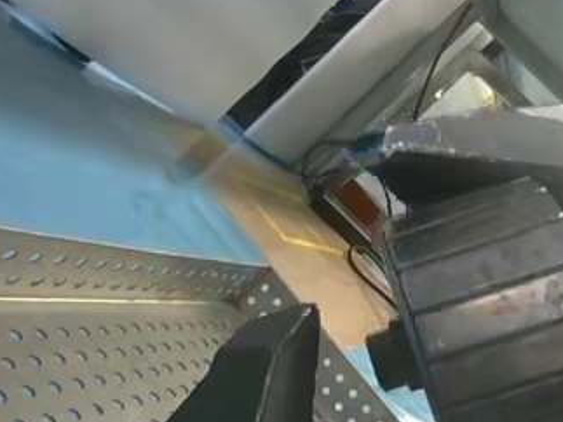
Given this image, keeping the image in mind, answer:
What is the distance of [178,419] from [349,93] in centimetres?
104.3

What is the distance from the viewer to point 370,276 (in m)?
0.975

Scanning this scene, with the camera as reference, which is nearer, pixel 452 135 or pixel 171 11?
pixel 452 135

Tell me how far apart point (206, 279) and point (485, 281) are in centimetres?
36.5

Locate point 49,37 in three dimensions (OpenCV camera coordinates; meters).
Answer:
(-0.221, -0.167, 0.714)

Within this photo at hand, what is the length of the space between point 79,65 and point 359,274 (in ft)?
1.452

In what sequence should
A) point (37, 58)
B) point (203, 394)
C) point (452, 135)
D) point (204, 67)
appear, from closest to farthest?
1. point (203, 394)
2. point (452, 135)
3. point (37, 58)
4. point (204, 67)

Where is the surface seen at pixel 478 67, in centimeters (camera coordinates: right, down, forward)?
(35.1, -25.9, 121.0)

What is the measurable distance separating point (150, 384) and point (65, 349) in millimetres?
48

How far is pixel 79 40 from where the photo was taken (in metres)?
0.738

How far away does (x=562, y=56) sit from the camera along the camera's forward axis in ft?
2.888

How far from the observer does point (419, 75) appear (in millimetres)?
1138

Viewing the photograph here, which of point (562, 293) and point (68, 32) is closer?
point (562, 293)

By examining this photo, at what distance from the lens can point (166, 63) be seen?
829 millimetres

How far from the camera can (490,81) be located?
4.002 ft

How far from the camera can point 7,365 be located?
28.2 cm

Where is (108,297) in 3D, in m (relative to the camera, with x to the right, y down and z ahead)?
(-0.091, 0.047, 0.379)

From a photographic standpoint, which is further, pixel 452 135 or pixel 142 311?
pixel 142 311

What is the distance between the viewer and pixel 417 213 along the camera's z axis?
4.25 inches

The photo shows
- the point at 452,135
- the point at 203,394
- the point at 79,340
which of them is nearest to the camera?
the point at 203,394

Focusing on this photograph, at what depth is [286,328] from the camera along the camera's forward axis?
0.098 m

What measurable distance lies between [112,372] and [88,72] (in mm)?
458

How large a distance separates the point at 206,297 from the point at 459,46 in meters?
0.831
